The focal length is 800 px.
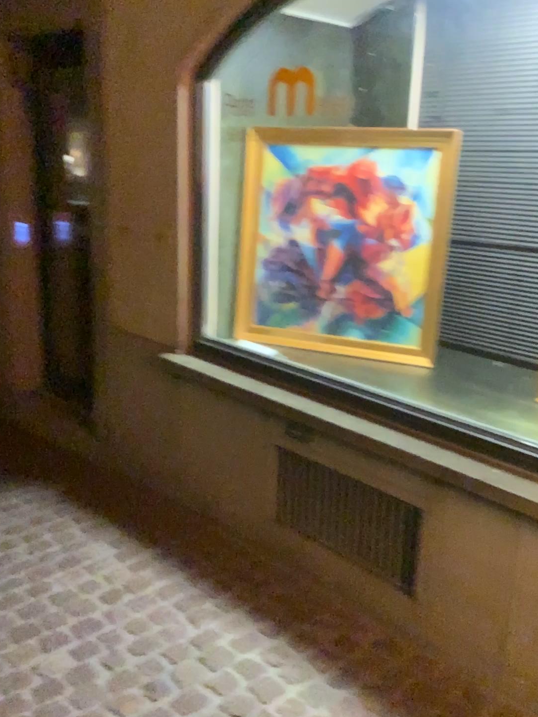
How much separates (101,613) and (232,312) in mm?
1378

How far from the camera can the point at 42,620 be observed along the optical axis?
2689 millimetres

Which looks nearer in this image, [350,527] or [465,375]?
[350,527]

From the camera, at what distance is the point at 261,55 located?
3.31 metres

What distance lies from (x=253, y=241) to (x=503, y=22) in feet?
4.33

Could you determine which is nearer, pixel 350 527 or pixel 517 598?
pixel 517 598

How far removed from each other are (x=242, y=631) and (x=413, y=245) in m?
1.57

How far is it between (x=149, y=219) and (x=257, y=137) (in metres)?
0.69

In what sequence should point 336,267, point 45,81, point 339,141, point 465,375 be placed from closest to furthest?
point 339,141 → point 465,375 → point 336,267 → point 45,81

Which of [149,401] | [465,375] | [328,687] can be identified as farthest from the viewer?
[149,401]

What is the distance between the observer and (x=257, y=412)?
301 centimetres

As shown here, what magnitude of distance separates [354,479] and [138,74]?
6.30ft

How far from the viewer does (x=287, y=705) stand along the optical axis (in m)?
2.26

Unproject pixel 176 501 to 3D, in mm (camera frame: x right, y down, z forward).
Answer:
(-406, 627, 3519)

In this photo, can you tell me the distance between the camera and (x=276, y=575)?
2930 mm

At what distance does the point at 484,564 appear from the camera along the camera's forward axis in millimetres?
2295

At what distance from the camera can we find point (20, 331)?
15.2ft

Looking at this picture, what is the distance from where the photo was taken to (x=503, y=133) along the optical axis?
311cm

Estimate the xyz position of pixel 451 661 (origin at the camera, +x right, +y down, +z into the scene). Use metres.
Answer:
(0.55, 0.92, 2.42)

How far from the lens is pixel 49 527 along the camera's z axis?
336 centimetres

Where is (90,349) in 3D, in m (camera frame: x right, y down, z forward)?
(-1.05, -0.05, 4.74)

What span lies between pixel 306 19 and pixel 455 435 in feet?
6.40

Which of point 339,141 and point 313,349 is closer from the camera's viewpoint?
point 339,141
